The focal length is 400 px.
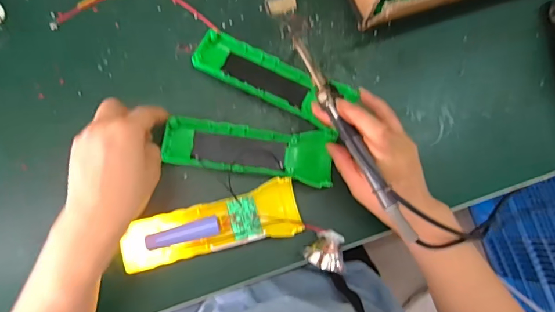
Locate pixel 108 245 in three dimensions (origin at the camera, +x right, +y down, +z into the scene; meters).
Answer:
(-0.121, 0.064, 0.287)

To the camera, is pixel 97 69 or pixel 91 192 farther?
pixel 97 69

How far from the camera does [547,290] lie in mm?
966

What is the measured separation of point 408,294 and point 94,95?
1.470 feet

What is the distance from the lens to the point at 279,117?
1.337ft

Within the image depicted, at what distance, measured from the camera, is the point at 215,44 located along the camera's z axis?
0.402 m

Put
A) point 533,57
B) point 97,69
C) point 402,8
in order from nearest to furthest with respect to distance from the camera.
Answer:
1. point 402,8
2. point 97,69
3. point 533,57

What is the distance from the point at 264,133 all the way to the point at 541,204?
814 millimetres

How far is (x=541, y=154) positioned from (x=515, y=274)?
2.563 feet

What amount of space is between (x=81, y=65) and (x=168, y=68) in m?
0.082

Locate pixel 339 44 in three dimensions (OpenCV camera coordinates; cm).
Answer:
(6.7, -11.9, 42.8)

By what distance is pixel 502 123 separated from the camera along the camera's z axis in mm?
434

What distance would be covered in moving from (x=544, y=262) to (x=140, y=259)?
0.973m

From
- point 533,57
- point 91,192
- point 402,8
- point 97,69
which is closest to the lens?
point 91,192

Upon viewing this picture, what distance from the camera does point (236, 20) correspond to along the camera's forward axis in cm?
42.0

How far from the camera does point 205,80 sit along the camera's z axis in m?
0.404

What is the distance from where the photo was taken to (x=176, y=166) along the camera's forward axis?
38.5 centimetres

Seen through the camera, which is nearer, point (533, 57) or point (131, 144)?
point (131, 144)

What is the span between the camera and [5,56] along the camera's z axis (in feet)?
1.266

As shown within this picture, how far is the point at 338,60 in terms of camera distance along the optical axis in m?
0.426

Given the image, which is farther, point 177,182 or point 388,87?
point 388,87

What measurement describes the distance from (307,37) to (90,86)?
22.5 cm

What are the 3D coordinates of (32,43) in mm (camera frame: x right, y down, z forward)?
(-239, -110, 389)
